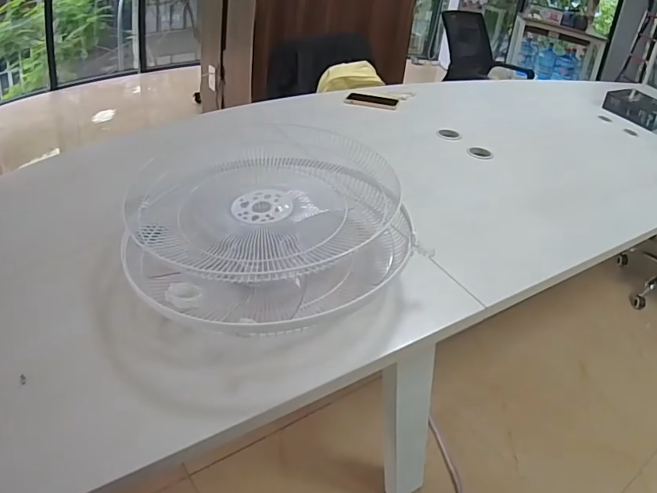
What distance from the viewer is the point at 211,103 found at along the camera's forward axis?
2.88 metres

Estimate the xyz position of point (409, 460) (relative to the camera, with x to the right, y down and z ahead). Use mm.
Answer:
(185, 529, 1100)

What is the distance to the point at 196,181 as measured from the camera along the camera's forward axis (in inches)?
32.96

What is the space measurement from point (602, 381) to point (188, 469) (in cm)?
150.8

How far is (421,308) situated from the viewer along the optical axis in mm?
696

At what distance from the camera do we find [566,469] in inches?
48.84

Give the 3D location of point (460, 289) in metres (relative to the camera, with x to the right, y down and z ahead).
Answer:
(0.208, 0.067, 0.739)

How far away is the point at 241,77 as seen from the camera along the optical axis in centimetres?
242.6

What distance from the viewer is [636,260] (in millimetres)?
2148

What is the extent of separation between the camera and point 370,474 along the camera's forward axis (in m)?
1.24

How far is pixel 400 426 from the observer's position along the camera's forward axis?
39.98 inches

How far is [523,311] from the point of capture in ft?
5.88

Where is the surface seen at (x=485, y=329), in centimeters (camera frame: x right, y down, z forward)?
(57.1, 30.5, 167.7)
